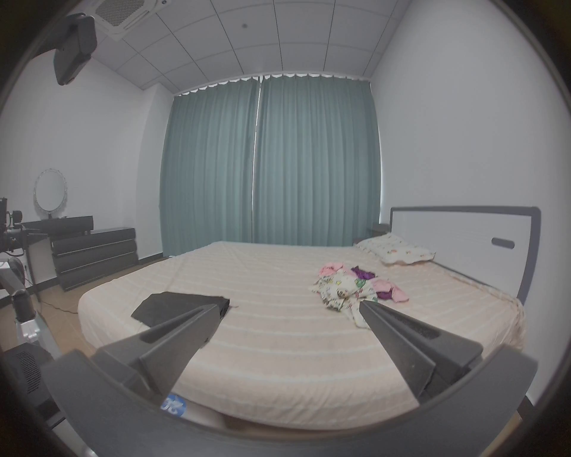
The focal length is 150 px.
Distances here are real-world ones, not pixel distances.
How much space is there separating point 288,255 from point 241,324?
2.772ft

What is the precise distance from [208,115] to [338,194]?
2253mm

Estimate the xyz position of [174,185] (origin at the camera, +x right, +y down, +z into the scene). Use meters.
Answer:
(-1.725, -0.675, 2.037)

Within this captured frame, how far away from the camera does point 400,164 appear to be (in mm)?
1347

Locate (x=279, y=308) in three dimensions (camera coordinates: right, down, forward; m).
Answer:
(-0.022, 0.295, 0.535)

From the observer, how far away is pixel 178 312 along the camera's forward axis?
41.3cm

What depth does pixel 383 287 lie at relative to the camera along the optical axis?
1.854 feet

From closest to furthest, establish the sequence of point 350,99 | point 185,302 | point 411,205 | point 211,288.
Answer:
1. point 185,302
2. point 211,288
3. point 411,205
4. point 350,99

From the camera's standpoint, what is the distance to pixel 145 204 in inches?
70.92

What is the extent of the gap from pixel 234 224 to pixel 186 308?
166.2 cm

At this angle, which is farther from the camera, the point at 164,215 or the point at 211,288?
the point at 164,215

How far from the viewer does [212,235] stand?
2081mm

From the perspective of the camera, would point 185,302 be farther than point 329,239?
No

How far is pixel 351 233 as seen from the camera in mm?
1927

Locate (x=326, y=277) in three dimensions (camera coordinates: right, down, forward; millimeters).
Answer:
(182, 215, 655)

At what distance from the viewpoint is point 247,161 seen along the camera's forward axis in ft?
6.270

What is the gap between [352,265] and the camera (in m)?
0.993

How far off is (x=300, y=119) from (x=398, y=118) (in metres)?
1.210

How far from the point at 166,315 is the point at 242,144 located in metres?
2.078

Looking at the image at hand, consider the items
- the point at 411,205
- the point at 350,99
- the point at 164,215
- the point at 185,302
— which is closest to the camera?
the point at 185,302

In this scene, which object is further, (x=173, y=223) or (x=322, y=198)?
(x=173, y=223)

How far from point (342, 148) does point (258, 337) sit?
2111 millimetres

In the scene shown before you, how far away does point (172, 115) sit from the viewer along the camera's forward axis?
1887mm
